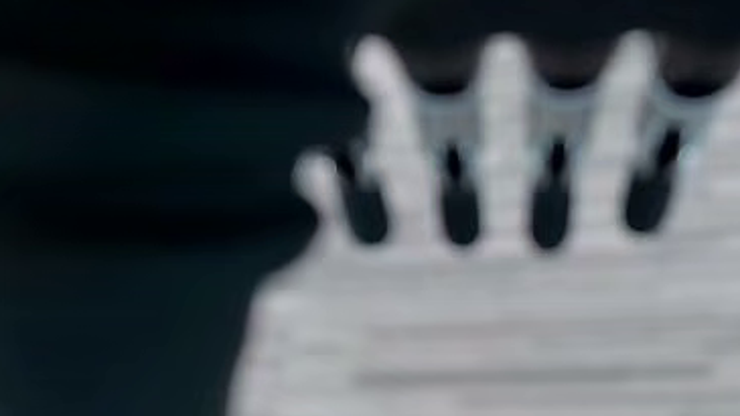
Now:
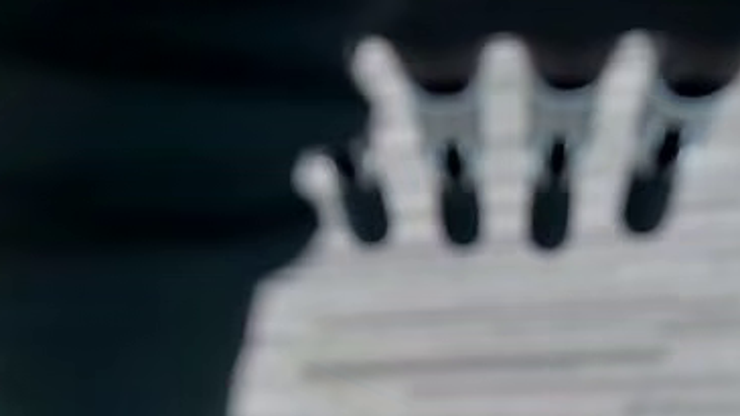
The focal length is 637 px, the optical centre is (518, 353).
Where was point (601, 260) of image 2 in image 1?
[640, 279]
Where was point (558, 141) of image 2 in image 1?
on the gripper
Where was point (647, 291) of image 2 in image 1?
[693, 308]
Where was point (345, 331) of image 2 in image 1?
[397, 343]
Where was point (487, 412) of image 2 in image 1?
out of view
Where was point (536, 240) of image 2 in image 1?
on the gripper
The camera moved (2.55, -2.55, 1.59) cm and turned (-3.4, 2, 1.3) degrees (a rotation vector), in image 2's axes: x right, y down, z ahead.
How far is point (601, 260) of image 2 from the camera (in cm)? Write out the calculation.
Same point in image 1: (640, 279)
Lens distortion: small
Without the rotation = (640, 279) rotated by (3.4, -2, -1.3) degrees = (616, 238)
Parallax in y = 238 - 260 = -22 px
Pixels from centre = 238 - 353 = -115 px
Depth = (focal length · move down - pixels from centre · move ahead) / parallax = (637 · (-2.55) - (-115) · 1.59) / (-22) = (-1624.35 - (-182.85)) / (-22) = -1441.5 / (-22) = 65.5 cm
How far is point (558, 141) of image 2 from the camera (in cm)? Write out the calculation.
Same point in image 1: it moves with the camera, so can't triangulate
Depth by eye ≈ 13.4 cm
